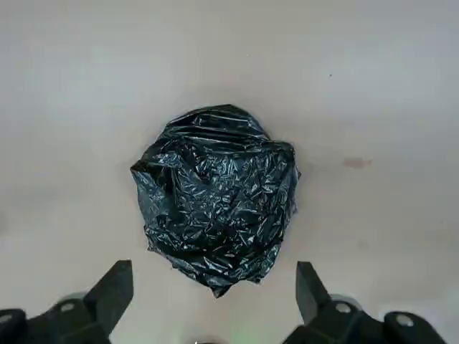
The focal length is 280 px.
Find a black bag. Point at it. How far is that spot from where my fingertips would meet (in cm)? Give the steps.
Where the fingertips would meet: at (216, 266), depth ≈ 15.6 cm
Black bag: at (216, 182), depth ≈ 58.6 cm
Ahead = object depth - fingertip depth = 58.6 - 15.6 = 43.0 cm
Right of the fingertips ≈ -2.2 cm
Down from the fingertips ≈ -3.7 cm
Distance = √(ahead² + right² + down²) = √(43.0² + (-2.2)² + (-3.7)²) = 43.2 cm
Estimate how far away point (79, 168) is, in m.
0.575
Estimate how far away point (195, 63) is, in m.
0.536
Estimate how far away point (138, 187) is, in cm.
54.6
